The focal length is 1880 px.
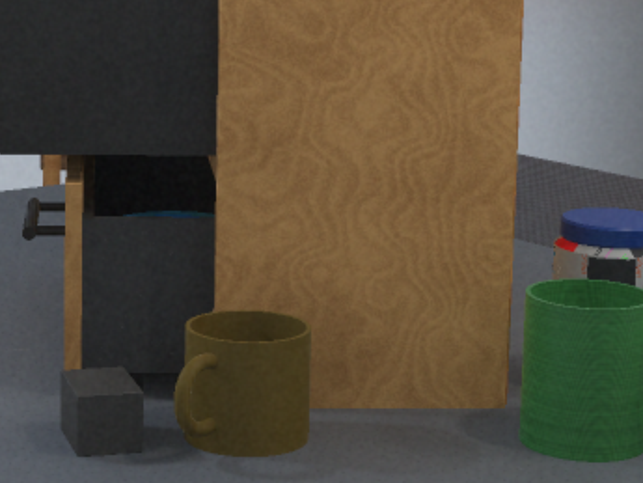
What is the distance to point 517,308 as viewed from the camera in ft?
5.311

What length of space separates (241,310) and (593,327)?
0.237 metres

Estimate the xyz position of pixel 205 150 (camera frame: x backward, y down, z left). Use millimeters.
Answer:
(-1306, -63, 80)

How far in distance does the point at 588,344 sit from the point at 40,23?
42.3 cm

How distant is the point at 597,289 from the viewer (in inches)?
50.88

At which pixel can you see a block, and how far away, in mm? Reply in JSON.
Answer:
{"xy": [101, 411], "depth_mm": 1207}

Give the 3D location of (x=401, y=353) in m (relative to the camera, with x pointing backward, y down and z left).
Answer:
(-1.325, 0.078, -0.056)

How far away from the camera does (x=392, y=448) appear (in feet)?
4.095

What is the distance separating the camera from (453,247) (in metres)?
1.313

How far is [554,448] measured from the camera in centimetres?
124.1

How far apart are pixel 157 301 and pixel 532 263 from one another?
55.6 centimetres

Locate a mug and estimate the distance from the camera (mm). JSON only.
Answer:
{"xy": [245, 383], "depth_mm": 1210}

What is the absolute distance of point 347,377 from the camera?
132.4cm

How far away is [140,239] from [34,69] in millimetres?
140

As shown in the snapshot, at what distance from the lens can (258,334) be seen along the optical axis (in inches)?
50.62

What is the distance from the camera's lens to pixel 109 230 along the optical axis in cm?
131.1
